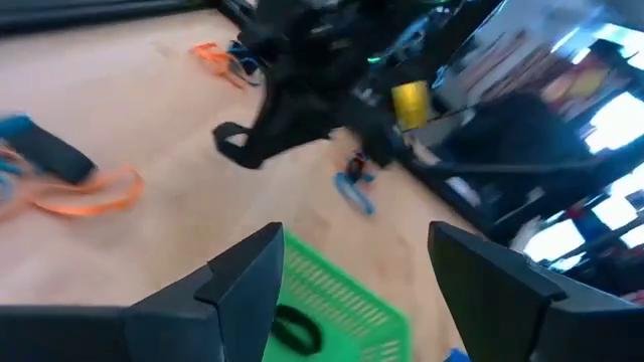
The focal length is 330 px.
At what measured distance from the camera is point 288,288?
288mm

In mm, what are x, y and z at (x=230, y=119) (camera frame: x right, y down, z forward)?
(-116, -80, 402)

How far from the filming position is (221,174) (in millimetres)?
338

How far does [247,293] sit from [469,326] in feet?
0.18

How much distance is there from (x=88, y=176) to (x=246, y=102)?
0.786 ft

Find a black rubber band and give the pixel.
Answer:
(293, 327)

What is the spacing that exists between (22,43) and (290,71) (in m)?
0.24

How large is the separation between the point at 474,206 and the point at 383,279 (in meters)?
0.41

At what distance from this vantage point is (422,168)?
0.66 meters

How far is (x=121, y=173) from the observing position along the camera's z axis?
267 millimetres

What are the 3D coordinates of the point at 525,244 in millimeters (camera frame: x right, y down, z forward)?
(399, 121, 643)

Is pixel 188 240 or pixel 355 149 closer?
pixel 188 240

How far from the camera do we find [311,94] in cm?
24.4

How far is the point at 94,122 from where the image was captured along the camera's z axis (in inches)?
11.00

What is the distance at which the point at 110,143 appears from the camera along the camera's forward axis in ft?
0.91

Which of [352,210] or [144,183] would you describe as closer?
[144,183]

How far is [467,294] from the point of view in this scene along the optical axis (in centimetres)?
8.2

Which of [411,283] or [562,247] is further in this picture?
[562,247]
